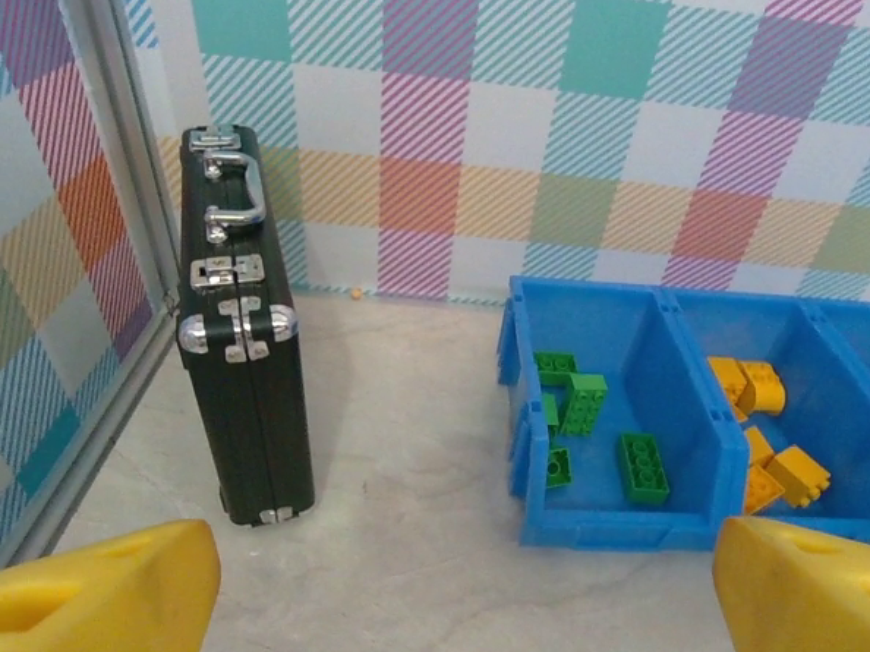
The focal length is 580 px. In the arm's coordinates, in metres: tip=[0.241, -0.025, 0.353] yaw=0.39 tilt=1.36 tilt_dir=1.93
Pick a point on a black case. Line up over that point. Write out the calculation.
Black case: at (236, 327)
Spot straight below the gripper: below the picture
Offset right in the picture ≈ -0.110 m
Offset up in the picture ≈ 0.202 m
Picture right, in the arm's axes = (cos(yaw), sin(yaw)) = (cos(0.39), sin(0.39)) = (0.925, 0.380)
Picture up, in the arm's axes = (-sin(yaw), cos(yaw)) = (-0.380, 0.925)
Move = offset right × picture right + offset up × picture up = -0.110 × (0.925, 0.380) + 0.202 × (-0.380, 0.925) = (-0.179, 0.145) m
Target = tip + move = (0.241, -0.025) + (-0.179, 0.145) = (0.062, 0.120) m
Distance to move = √((-0.179)² + 0.145²) = 0.230 m
Lined up before moving (within 0.02 m)? 0.230 ≥ 0.02, so no
